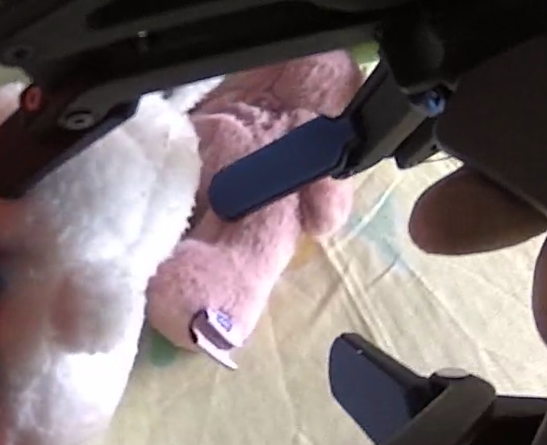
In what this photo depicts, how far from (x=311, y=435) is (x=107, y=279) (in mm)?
96

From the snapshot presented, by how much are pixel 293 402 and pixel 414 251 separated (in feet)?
0.290

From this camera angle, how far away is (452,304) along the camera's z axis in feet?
0.780

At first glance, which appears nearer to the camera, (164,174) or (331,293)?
(164,174)

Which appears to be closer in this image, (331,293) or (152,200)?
(152,200)

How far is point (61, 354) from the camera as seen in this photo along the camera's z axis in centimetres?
14.1

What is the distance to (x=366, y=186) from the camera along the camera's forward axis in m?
0.278

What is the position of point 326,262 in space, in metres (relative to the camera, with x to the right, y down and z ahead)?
(0.022, 0.016, 0.246)

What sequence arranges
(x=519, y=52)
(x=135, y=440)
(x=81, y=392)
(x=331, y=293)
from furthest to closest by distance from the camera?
(x=331, y=293)
(x=135, y=440)
(x=81, y=392)
(x=519, y=52)

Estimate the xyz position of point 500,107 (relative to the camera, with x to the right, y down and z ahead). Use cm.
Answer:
(4.1, -2.0, 10.0)

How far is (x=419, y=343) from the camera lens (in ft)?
0.736

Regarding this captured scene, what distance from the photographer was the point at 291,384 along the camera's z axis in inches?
8.23

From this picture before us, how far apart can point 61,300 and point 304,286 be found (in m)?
0.116

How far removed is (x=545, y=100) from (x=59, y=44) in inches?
3.11

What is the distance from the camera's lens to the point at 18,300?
141mm

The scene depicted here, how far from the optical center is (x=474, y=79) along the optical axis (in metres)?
0.101

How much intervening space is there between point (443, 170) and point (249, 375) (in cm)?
14.7

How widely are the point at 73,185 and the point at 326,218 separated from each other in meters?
0.109

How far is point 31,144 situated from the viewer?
0.120 metres

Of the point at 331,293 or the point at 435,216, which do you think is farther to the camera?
the point at 331,293

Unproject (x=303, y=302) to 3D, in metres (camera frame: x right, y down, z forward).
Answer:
(0.012, 0.031, 0.232)

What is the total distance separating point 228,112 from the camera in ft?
0.785

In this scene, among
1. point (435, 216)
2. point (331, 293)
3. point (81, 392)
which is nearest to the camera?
point (435, 216)
